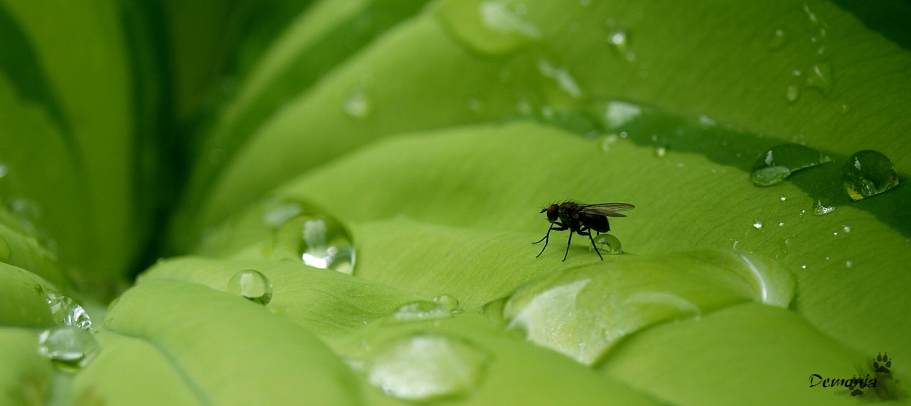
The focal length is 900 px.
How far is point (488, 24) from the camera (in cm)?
7.8
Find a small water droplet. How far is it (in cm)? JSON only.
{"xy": [427, 368], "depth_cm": 4.4}
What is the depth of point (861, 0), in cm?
5.9
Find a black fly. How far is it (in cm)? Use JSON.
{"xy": [581, 220], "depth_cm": 6.0}
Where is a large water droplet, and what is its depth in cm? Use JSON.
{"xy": [636, 299], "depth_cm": 4.8}
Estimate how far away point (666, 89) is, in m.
0.07
